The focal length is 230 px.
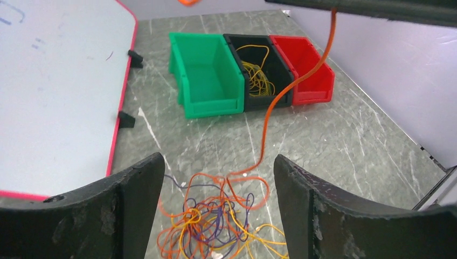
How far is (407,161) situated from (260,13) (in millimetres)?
615

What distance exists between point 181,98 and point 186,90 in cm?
4.7

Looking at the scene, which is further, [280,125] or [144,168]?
[280,125]

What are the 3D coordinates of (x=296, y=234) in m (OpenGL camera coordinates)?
(0.030, -0.045, -0.101)

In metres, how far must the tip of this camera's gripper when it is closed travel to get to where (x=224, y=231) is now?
0.255

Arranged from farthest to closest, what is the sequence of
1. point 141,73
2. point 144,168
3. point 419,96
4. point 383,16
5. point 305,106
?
1. point 419,96
2. point 305,106
3. point 141,73
4. point 144,168
5. point 383,16

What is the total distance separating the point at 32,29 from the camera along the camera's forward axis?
12.81 inches

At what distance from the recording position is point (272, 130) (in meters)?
0.504

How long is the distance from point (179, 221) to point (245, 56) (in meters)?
0.407

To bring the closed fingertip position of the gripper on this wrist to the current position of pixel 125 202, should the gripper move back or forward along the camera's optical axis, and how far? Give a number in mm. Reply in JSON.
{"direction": "back", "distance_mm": 56}

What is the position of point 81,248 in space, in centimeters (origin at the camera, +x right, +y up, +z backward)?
(-4.2, -3.4, -6.6)

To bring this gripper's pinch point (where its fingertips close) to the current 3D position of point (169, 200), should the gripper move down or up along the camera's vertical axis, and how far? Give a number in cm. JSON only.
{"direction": "down", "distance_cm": 9.2}

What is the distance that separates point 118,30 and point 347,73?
684mm

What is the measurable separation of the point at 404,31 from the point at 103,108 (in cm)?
73.0

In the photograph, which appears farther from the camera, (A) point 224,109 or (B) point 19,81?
(A) point 224,109

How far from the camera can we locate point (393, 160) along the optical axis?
550mm

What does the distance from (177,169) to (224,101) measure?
15.7 cm

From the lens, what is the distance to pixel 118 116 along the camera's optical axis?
38.5 cm

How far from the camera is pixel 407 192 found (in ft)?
1.652

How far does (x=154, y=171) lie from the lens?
0.128 meters

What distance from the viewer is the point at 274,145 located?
0.483m

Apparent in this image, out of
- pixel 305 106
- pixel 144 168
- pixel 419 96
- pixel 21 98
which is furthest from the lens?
pixel 419 96

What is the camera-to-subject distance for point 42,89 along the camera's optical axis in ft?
1.018

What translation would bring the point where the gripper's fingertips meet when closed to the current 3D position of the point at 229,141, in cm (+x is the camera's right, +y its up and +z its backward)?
(0.9, -0.5, -30.9)

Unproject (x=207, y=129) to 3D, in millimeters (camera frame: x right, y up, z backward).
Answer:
(-40, 2, -461)

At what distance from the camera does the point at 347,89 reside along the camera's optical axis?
664 millimetres

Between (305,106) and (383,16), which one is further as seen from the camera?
(305,106)
